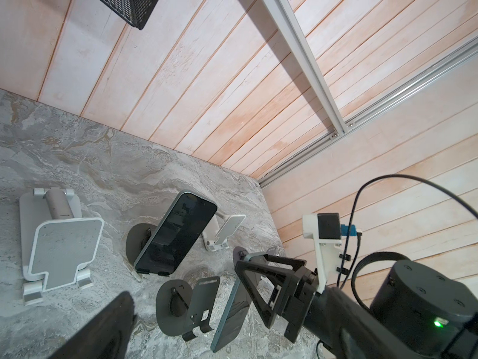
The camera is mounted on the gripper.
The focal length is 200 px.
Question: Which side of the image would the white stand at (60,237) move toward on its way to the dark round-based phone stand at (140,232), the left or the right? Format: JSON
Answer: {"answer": "right"}

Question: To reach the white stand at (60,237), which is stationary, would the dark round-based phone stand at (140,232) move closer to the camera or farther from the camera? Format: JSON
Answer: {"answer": "closer"}

